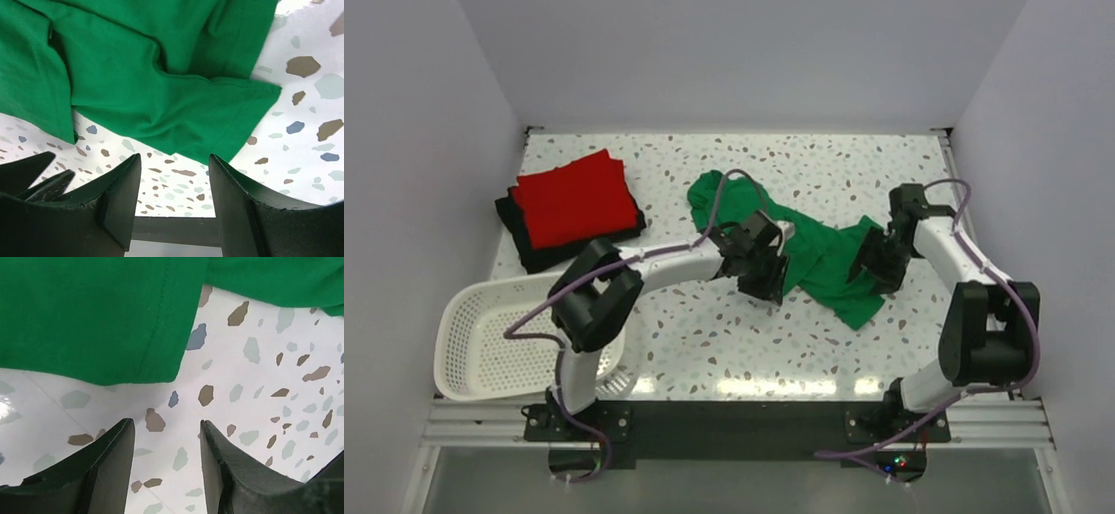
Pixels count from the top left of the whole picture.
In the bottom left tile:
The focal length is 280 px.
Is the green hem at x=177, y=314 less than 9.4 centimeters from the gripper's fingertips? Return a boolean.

True

